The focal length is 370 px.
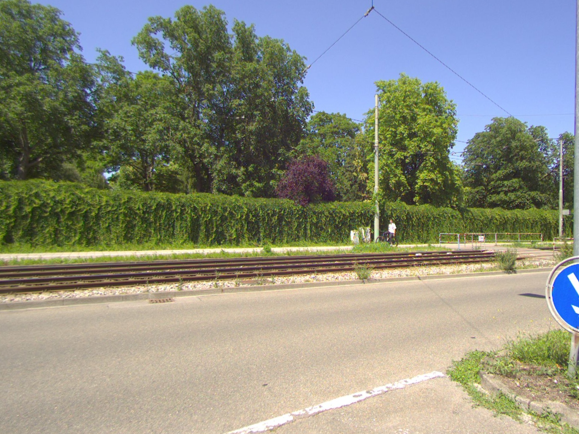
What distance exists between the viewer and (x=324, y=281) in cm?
947

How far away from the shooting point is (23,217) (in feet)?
56.8

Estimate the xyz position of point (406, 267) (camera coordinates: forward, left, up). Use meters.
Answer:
(12.88, -4.16, -1.73)

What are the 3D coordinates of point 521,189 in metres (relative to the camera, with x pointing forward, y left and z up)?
(40.68, -26.61, 3.07)

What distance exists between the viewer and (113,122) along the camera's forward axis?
24046 millimetres

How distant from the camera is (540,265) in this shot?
1265cm

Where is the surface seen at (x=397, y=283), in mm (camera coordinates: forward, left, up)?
(9364, -2795, -1662)

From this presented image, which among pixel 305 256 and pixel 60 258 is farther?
pixel 305 256

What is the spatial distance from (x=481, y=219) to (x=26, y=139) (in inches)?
1484

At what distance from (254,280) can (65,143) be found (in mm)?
20559

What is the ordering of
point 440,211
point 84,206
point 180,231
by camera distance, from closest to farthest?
1. point 84,206
2. point 180,231
3. point 440,211

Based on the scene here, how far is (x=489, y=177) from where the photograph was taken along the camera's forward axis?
47.6m

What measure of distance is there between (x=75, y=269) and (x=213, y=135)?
1936 cm

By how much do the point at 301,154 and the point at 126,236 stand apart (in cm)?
1143

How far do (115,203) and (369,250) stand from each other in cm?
1320

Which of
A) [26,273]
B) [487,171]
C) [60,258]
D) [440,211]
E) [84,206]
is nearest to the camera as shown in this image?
[26,273]

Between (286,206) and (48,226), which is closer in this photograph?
(48,226)

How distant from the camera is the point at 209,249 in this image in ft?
61.2

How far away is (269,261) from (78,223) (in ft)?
32.8

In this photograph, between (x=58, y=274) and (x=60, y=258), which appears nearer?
(x=58, y=274)

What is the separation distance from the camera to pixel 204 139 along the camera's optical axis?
26286 millimetres

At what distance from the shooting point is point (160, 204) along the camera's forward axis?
19950 millimetres

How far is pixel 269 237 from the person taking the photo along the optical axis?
75.1ft
